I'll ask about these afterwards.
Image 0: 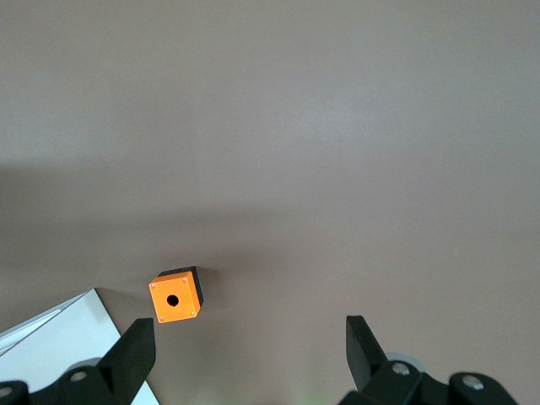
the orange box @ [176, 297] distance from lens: 60 centimeters.
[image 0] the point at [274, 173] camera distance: 61 centimeters.
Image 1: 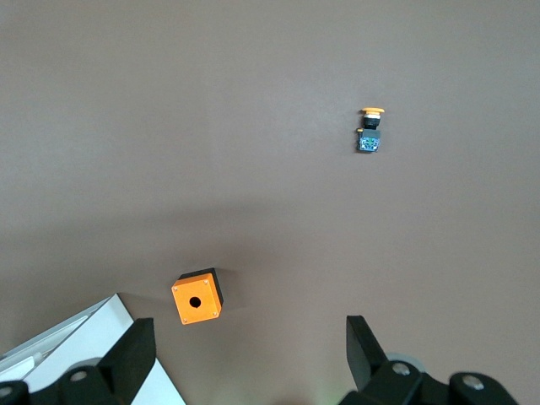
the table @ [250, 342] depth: 68 centimeters.
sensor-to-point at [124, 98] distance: 61 centimeters.
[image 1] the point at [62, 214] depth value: 65 centimeters.
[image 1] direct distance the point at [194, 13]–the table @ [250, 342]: 65 centimeters.
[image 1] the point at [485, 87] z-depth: 60 centimeters.
